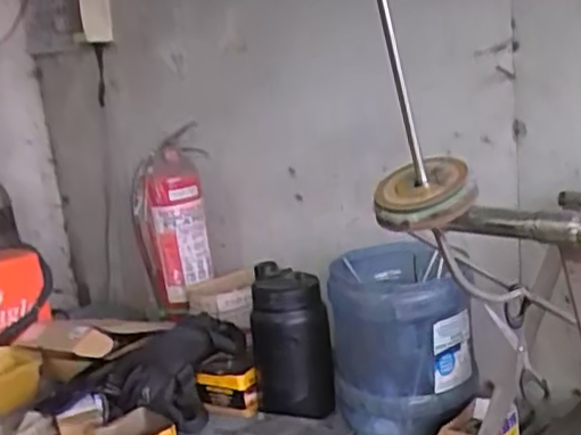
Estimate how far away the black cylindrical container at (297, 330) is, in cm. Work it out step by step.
Endpoints: (273, 261), (290, 415)
Actual size ≈ 28.2 cm
Size in the image = √((290 − 273)² + (415 − 261)²) = 155 px
Focal length ≈ 740 px
Distance = focal length × actual size / size in the image = 740 × 28.2 / 155 = 134.6 cm
